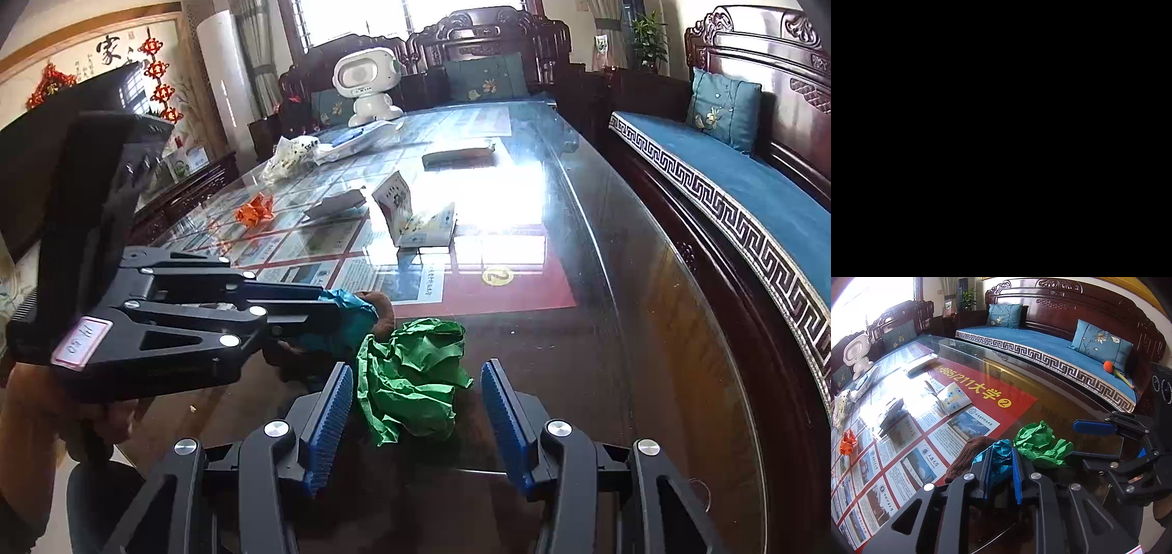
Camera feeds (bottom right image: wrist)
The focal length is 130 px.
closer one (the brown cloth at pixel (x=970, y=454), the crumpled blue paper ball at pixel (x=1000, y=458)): crumpled blue paper ball
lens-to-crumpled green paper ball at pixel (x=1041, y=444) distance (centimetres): 15
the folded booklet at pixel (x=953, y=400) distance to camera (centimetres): 23
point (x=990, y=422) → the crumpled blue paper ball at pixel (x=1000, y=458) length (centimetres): 9
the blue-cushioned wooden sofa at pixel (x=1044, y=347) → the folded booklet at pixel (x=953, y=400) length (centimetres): 77
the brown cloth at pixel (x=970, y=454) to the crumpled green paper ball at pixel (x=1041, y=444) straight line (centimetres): 9
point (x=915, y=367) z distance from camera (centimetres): 33
